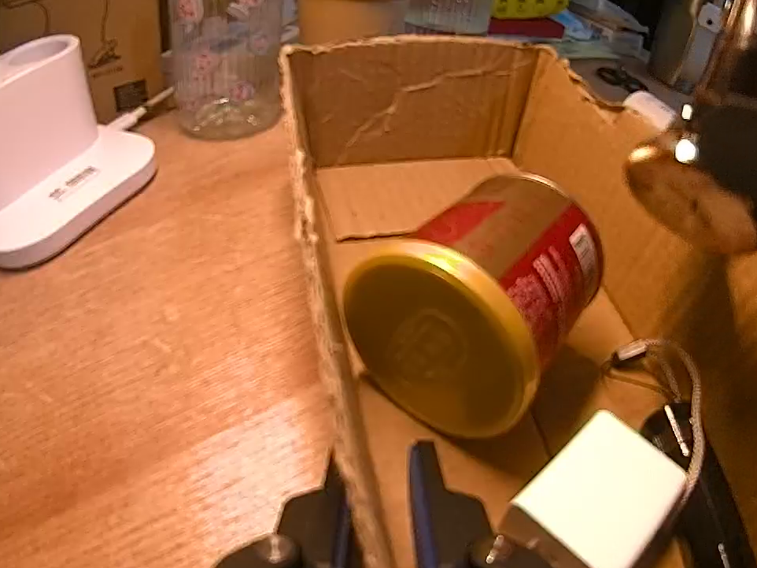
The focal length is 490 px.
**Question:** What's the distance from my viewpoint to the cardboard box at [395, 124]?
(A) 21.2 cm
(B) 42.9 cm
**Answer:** A

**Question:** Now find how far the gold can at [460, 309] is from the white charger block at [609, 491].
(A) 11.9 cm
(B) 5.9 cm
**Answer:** B

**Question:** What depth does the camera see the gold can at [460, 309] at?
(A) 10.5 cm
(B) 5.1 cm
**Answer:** A

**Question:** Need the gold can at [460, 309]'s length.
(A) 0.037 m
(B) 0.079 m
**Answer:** B

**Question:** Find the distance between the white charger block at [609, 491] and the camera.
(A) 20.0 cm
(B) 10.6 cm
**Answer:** B

